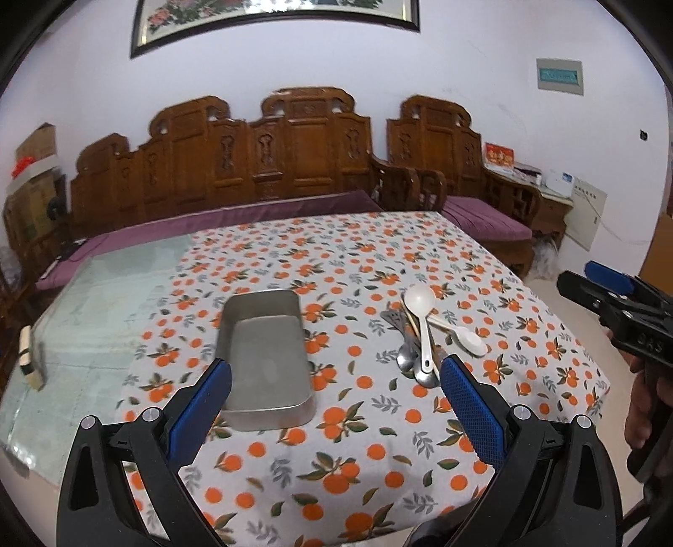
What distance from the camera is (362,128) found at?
4.172 feet

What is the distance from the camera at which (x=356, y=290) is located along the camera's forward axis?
1.630ft

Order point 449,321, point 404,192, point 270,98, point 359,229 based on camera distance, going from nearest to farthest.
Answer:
point 449,321 < point 359,229 < point 404,192 < point 270,98

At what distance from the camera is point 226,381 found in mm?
104

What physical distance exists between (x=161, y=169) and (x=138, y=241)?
48.4cm

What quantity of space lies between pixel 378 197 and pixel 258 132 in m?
0.755

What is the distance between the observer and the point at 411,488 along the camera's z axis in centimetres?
20.8

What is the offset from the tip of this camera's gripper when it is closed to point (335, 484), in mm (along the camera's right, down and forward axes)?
(0, 177, 86)

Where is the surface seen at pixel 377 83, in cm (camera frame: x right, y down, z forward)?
(24.6, -118.8, 116.3)

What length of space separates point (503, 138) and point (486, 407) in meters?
2.086

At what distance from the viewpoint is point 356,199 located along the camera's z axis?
129.2 centimetres

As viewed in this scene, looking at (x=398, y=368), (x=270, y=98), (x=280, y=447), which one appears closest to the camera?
(x=280, y=447)

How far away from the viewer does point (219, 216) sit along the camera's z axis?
1153 mm

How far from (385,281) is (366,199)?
891mm

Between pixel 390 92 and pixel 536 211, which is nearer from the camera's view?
pixel 536 211

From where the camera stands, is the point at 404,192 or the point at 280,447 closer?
the point at 280,447

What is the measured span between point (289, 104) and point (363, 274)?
1191mm

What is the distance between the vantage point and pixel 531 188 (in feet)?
3.349

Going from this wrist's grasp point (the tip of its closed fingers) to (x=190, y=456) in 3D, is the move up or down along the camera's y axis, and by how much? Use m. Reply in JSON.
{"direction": "down", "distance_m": 0.023}

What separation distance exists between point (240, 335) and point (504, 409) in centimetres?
39.0

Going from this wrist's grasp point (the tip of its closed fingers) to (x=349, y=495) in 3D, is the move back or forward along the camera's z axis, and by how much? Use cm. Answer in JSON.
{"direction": "forward", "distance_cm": 7.6}

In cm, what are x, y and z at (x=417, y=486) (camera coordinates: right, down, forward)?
(8.9, 21.8, 20.9)

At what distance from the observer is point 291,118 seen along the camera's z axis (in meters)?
1.190

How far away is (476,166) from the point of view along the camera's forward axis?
4.693ft

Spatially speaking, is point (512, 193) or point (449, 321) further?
point (512, 193)

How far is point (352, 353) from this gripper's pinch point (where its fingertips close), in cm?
25.1

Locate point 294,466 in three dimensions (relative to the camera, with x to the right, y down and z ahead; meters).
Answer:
(-0.046, 0.200, 0.234)
